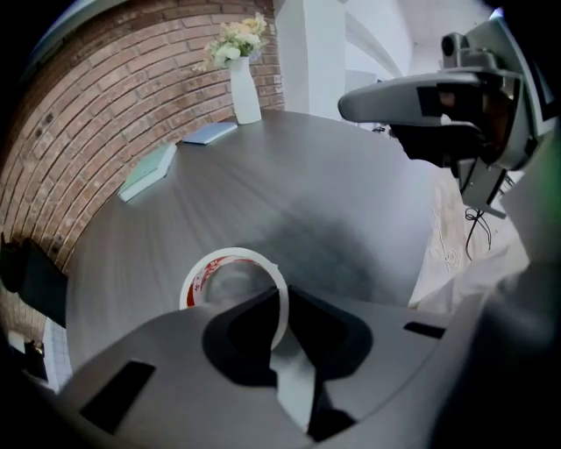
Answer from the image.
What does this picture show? It shows a wrist-camera view of a gripper at a white ring on a grey table, with a vase of flowers and a brick wall behind.
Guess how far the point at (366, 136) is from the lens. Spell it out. Thirty centimetres
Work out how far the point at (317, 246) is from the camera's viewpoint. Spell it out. Fourteen centimetres
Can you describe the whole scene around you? My gripper is over a dark grey table, at a white ring-shaped object with red markings that looks like a roll of tape. Farther back on the table are two book-like items and a white vase of pale flowers, near a brick wall. Another robotic gripper or arm is visible at the upper right, with a cable below it.
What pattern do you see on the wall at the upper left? The wall has a pattern of reddish-brown bricks with lighter mortar lines.
